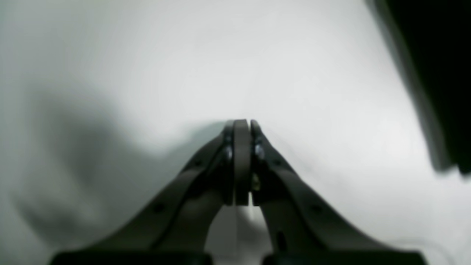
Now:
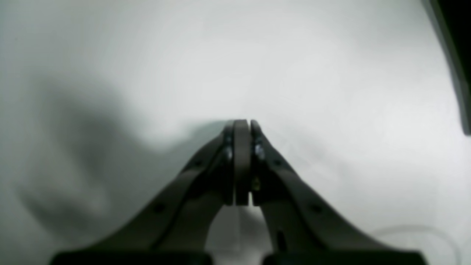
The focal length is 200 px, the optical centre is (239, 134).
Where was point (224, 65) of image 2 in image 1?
[195, 102]
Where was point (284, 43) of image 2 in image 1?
[253, 81]
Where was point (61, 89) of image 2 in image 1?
[32, 127]
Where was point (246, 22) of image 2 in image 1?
[215, 60]
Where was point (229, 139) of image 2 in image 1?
on the gripper
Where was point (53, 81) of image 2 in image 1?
[24, 119]
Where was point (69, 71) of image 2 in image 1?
[40, 108]
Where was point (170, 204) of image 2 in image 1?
on the gripper
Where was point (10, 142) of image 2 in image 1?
out of view
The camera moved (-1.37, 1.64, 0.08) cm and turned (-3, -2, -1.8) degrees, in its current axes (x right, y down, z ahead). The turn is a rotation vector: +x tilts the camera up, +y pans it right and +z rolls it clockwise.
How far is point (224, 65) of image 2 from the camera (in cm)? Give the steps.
In image 1: (195, 102)
Lens distortion: small
Without the rotation = (195, 102) rotated by (3, 2, 1.8) degrees = (203, 90)
Parallax in y = 90 - 65 = 25 px
Pixels from centre = 90 - 134 = -44 px
Depth = (focal length * move down - pixels from centre * move ahead) / parallax = (200 * 1.64 - (-44) * 0.08) / 25 = (328 - (-3.52)) / 25 = 331.52 / 25 = 13.3 cm
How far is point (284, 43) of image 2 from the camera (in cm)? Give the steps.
In image 1: (253, 81)
Lens distortion: small
Without the rotation = (253, 81) rotated by (3, 2, 1.8) degrees = (262, 70)
Parallax in y = 70 - 43 = 27 px
Pixels from centre = 70 - 134 = -64 px
Depth = (focal length * move down - pixels from centre * move ahead) / parallax = (200 * 1.64 - (-64) * 0.08) / 27 = (328 - (-5.12)) / 27 = 333.12 / 27 = 12.3 cm
